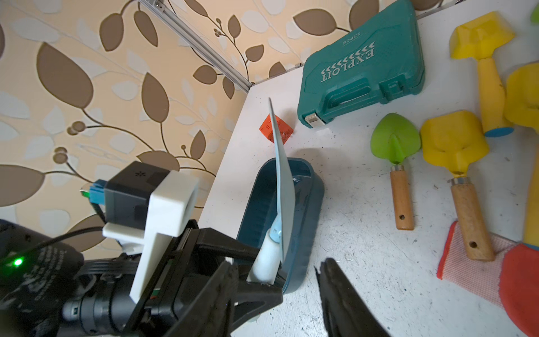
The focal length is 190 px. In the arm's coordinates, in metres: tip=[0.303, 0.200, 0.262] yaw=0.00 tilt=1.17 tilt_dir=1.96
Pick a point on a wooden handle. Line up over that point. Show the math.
Wooden handle: at (476, 238)
Spot straight below the gripper: (400, 285)
Error right in the picture ≈ 0.092 m
Error up in the picture ≈ 0.040 m
Picture right, in the arm's axes = (cos(yaw), sin(yaw)) = (cos(0.00), sin(0.00)) = (1.000, 0.000)
Picture up, in the arm's axes = (-sin(yaw), cos(yaw)) = (0.000, 1.000)
Move = error right × picture right + error up × picture up = 0.092 × (1.000, 0.000) + 0.040 × (0.000, 1.000) = (0.092, 0.040) m
Goal = tip + move = (0.303, 0.200) + (0.092, 0.040) = (0.395, 0.240) m
Distance to move = √(0.092² + 0.040²) = 0.100 m
Lined up before the move (within 0.02 m)? 0.100 ≥ 0.02, so no
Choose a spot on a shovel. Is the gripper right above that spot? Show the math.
Shovel: at (455, 145)
Spot straight below the gripper: (400, 285)
Error right in the picture ≈ 0.115 m
Error up in the picture ≈ 0.144 m
Picture right, in the arm's axes = (cos(yaw), sin(yaw)) = (cos(0.00), sin(0.00)) = (1.000, 0.000)
Picture up, in the arm's axes = (-sin(yaw), cos(yaw)) = (0.000, 1.000)
Move = error right × picture right + error up × picture up = 0.115 × (1.000, 0.000) + 0.144 × (0.000, 1.000) = (0.115, 0.144) m
Goal = tip + move = (0.303, 0.200) + (0.115, 0.144) = (0.418, 0.344) m
Distance to move = √(0.115² + 0.144²) = 0.184 m
Lined up (within 0.02 m)? 0.184 ≥ 0.02, so no
